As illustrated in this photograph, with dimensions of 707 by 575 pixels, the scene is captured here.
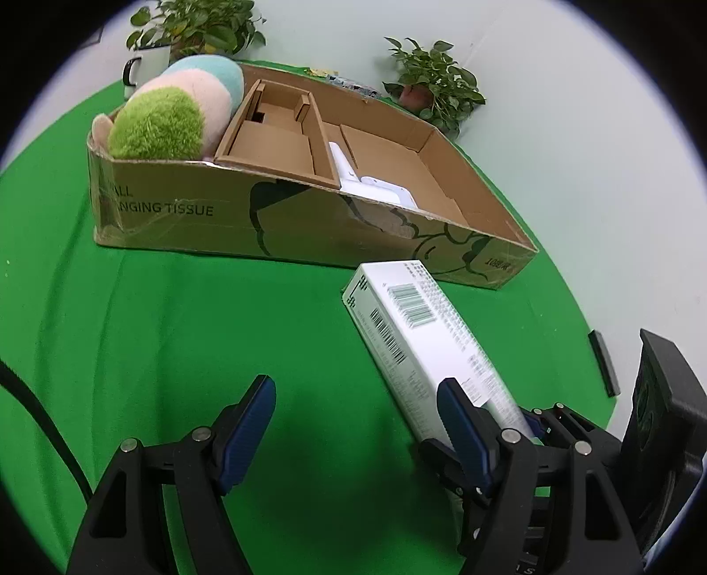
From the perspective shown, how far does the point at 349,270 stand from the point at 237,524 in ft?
0.634

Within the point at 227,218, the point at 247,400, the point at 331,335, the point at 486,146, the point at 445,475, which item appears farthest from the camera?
the point at 486,146

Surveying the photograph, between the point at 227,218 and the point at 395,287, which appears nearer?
the point at 227,218

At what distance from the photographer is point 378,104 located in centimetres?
38.4

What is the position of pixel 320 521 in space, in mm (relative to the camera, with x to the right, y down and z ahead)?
(-18, 114, 108)

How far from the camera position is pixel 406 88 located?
870 millimetres

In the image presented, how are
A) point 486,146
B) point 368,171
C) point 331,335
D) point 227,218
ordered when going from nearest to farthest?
1. point 227,218
2. point 331,335
3. point 368,171
4. point 486,146

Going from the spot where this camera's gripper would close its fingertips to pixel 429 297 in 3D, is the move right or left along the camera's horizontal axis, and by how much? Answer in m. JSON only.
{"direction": "right", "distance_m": 0.053}

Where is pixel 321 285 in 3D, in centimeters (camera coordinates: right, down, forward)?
(-2.5, -1.5, 19.7)

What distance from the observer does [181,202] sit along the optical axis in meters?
0.124

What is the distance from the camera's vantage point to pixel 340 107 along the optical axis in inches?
14.85

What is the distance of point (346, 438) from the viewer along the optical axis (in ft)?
0.469

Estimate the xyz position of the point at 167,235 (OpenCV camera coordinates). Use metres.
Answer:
(-0.121, -0.045, 0.140)

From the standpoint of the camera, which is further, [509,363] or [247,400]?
[509,363]

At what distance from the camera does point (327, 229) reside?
17.5 centimetres

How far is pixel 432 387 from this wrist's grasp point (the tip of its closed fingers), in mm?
48

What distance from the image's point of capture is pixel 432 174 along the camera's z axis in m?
0.440

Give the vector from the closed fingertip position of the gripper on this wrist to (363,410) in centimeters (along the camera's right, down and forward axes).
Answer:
(0.5, 3.0, 2.6)

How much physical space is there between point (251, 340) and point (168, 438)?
0.076m

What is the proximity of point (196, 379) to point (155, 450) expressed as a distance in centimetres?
6.7

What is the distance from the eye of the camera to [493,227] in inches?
12.97

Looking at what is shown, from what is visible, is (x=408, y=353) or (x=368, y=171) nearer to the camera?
(x=408, y=353)

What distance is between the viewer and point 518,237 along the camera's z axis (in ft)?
0.961

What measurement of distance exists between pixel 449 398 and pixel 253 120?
348mm

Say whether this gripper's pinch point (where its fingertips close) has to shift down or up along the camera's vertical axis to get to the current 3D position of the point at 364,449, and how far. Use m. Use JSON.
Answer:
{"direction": "down", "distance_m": 0.050}

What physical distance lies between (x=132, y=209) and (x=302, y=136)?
7.01 inches

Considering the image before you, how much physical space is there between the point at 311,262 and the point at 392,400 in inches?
4.54
